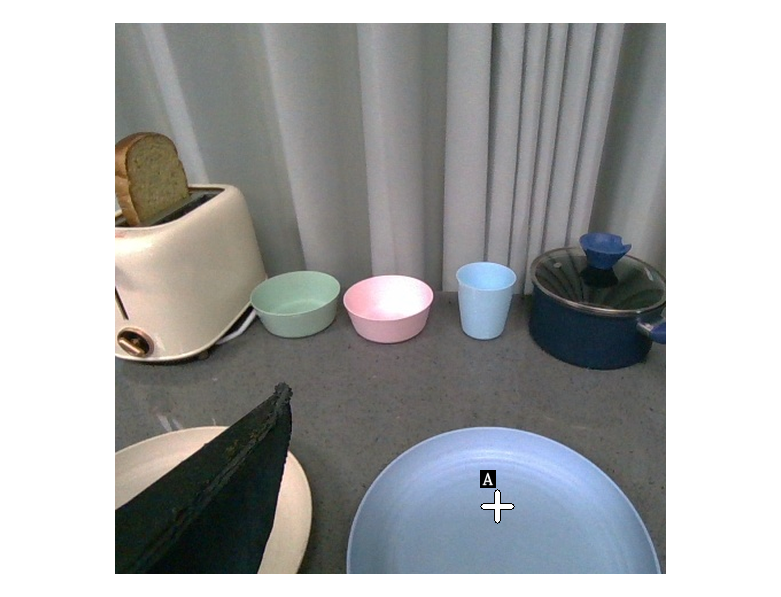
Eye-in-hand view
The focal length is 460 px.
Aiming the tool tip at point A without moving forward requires four centimetres right and twenty-seven centimetres down.
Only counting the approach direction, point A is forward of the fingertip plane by seventeen centimetres.
